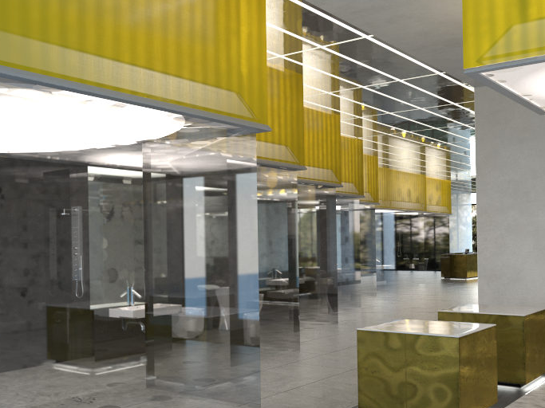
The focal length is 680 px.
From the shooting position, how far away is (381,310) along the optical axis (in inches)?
933

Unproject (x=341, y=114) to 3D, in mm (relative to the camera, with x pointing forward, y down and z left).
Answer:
(19962, -2500, -1848)

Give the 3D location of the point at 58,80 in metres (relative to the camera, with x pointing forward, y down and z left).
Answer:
(6.48, -1.22, 2.08)

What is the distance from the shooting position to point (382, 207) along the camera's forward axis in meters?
34.2

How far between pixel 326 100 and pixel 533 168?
559cm

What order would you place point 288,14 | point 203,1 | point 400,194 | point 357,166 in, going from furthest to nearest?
point 400,194 > point 357,166 > point 288,14 > point 203,1

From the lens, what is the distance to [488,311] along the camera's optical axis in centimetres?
1168

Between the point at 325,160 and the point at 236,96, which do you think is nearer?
the point at 236,96

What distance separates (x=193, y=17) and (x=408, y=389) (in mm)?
5314

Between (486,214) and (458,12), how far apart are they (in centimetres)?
567

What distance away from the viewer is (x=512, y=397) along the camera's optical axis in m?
10.6

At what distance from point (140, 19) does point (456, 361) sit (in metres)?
5.44

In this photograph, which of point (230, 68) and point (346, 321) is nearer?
point (230, 68)

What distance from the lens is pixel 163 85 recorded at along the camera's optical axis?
7.85 meters

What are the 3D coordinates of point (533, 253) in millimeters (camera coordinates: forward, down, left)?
(14050, 978, -4857)

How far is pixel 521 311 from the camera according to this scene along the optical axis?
11.7 m

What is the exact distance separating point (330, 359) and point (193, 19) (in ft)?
25.2

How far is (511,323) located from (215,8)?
6.57m

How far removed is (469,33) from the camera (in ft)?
26.4

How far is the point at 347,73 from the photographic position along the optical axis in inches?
600

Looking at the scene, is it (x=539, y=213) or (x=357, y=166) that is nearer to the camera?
(x=539, y=213)

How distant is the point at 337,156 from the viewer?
65.0 feet

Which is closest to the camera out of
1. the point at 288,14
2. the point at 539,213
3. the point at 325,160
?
the point at 288,14
